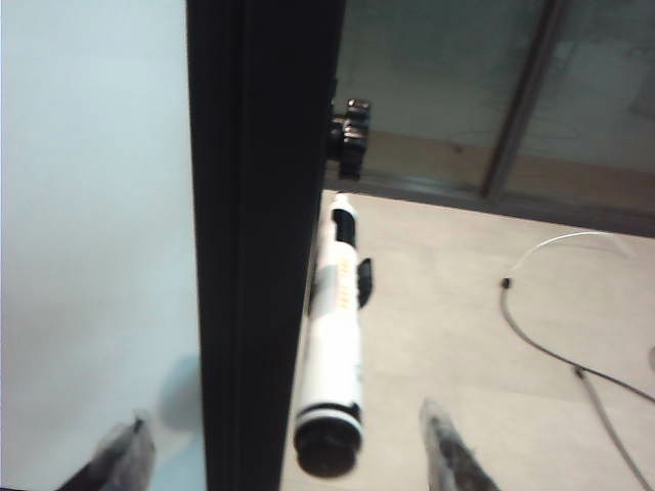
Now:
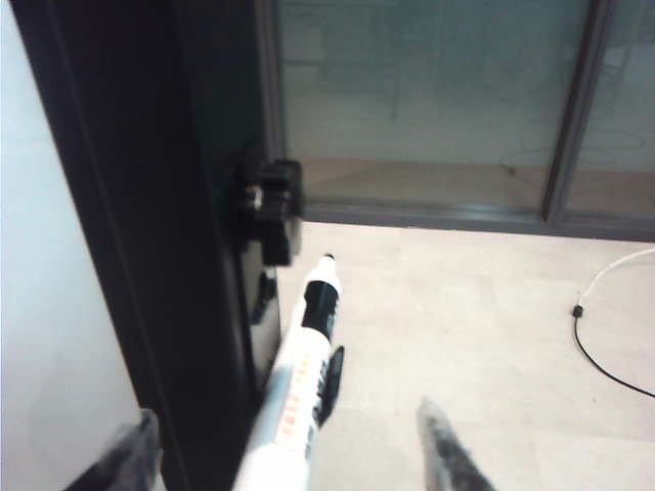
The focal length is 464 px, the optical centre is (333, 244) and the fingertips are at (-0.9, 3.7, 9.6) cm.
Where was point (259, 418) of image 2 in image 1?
[316, 299]
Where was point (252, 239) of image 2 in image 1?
[329, 159]
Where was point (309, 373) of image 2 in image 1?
[349, 273]
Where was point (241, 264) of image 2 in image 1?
[323, 173]
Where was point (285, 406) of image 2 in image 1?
[338, 291]
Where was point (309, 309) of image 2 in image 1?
[340, 228]
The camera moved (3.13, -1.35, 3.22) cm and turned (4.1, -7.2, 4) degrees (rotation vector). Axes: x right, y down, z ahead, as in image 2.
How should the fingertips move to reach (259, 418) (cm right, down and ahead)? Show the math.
Match in image 1: (316, 299)
Lens distortion: small
With the camera's turn undone = (316, 299) rotated by (-4.1, 7.2, -4) degrees = (380, 332)
Shift in x = 380 - 259 = 121 px
Pixels from centre = 380 - 333 = 47 px
Depth = (focal length * move right - pixels from centre * move ahead) / shift = (464 * 3.13 - 47 * 3.22) / 121 = (1452.32 - 151.34) / 121 = 1300.98 / 121 = 10.8 cm
Right of the camera = (x - centre x) * depth / focal length = (259 - 333) * 10.8 / 464 = -1.7 cm
Down from the camera = (y - centre y) * depth / focal length = (418 - 244) * 10.8 / 464 = 4.0 cm
Offset = (right, down, depth) - fingertips = (-1.7, 4.0, 10.8) - (-0.9, 3.7, 9.6) = (-0.8, 0.3, 1.2) cm
Between the fingers? maybe
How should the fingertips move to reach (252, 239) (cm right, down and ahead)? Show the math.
Match in image 1: (329, 159)
Lens distortion: small
With the camera's turn undone = (329, 159) rotated by (-4.1, 7.2, -4) degrees = (383, 191)
Shift in x = 383 - 252 = 131 px
Pixels from centre = 383 - 333 = 50 px
Depth = (focal length * move right - pixels from centre * move ahead) / shift = (464 * 3.13 - 50 * 3.22) / 131 = (1452.32 - 161) / 131 = 1291.32 / 131 = 9.9 cm
Right of the camera = (x - centre x) * depth / focal length = (252 - 333) * 9.9 / 464 = -1.7 cm
Down from the camera = (y - centre y) * depth / focal length = (239 - 244) * 9.9 / 464 = -0.1 cm
Offset = (right, down, depth) - fingertips = (-1.7, -0.1, 9.9) - (-0.9, 3.7, 9.6) = (-0.8, -3.8, 0.3) cm
Between the fingers? no
